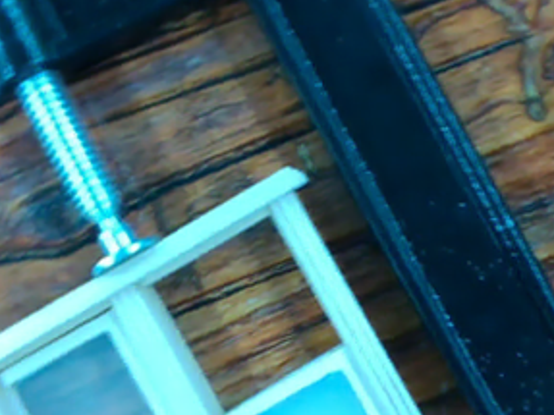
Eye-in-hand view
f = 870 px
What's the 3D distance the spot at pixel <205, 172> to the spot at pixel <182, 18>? 5.8 cm
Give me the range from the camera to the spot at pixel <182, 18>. 33.0 cm
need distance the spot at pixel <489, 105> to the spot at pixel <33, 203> 17.2 cm
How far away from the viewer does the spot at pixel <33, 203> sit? 33.2 cm
